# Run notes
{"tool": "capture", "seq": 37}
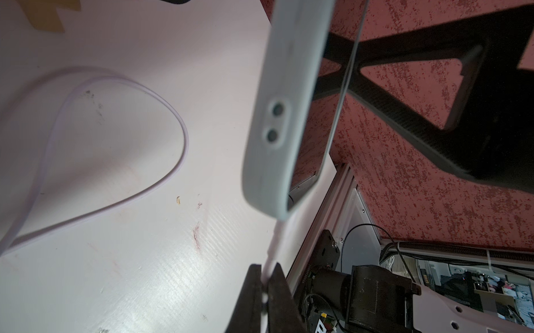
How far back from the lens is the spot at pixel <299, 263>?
33.9cm

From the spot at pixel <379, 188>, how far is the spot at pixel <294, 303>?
55.3cm

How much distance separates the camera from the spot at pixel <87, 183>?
16.4cm

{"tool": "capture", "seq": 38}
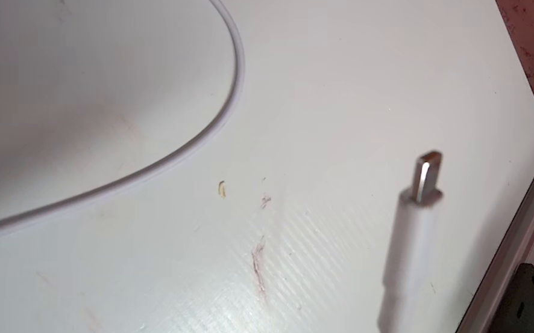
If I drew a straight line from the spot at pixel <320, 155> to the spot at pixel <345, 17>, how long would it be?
9.5cm

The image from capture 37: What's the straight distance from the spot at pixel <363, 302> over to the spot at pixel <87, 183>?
31.7cm

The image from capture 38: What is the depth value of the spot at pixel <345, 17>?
27.4cm

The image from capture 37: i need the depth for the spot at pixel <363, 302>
24.1cm

